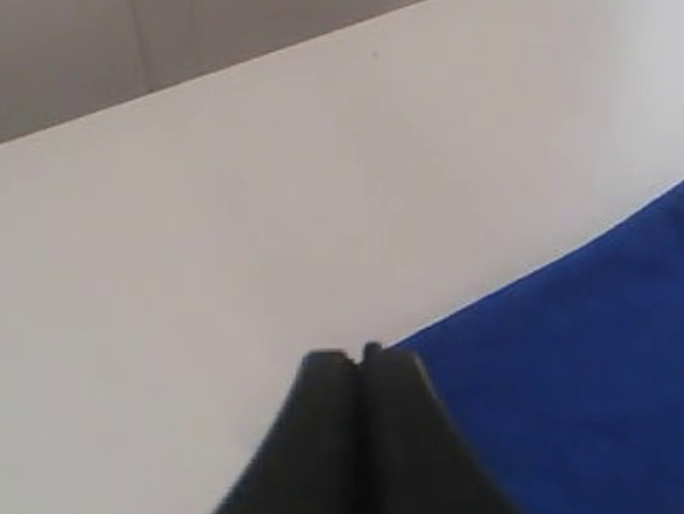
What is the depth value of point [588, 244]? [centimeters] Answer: About 58.5 cm from the camera.
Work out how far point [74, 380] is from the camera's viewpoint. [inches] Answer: 21.9 in, roughly.
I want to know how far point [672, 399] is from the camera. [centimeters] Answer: Estimated at 51.1 cm.
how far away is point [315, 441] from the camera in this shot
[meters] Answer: That's 0.095 m.
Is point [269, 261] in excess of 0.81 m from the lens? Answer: no
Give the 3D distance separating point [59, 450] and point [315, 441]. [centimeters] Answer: roughly 46.1 cm
